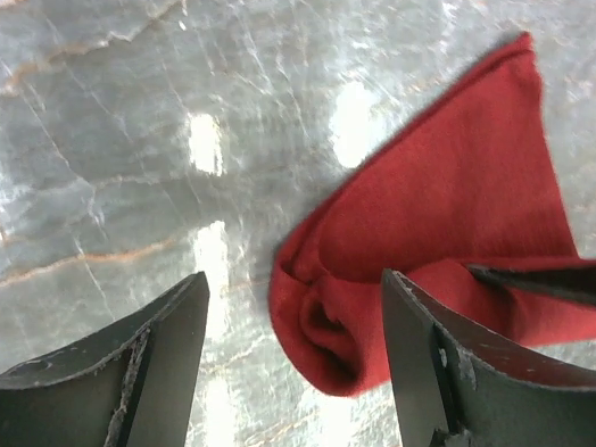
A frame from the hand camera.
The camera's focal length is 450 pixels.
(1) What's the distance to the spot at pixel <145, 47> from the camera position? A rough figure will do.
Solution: 0.15 meters
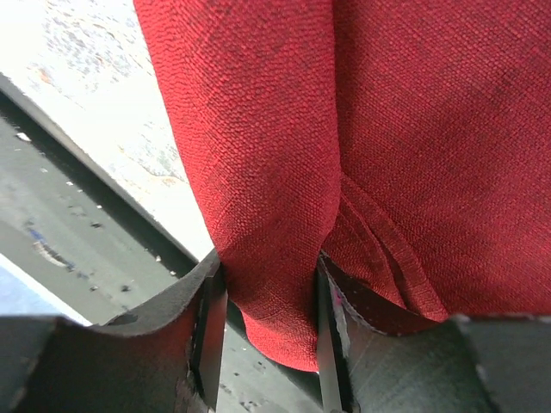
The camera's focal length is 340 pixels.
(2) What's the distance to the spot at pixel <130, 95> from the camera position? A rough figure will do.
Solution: 0.13 meters
